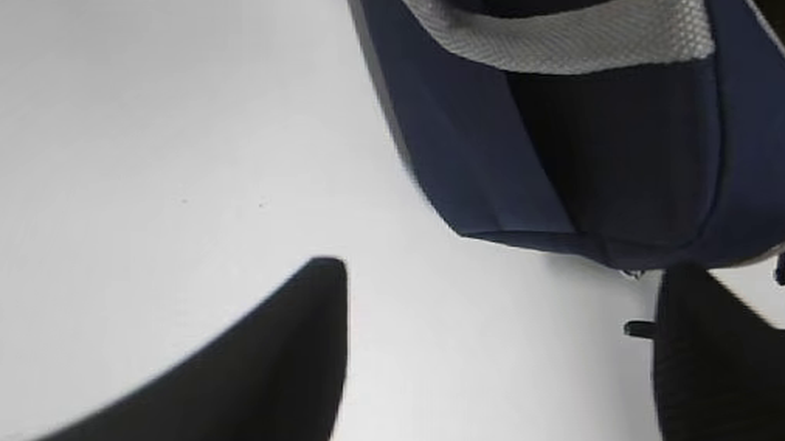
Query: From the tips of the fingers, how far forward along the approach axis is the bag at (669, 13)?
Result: 5.9 cm forward.
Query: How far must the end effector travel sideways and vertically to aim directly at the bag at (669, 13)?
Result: 3.4 cm right and 3.8 cm up, roughly.
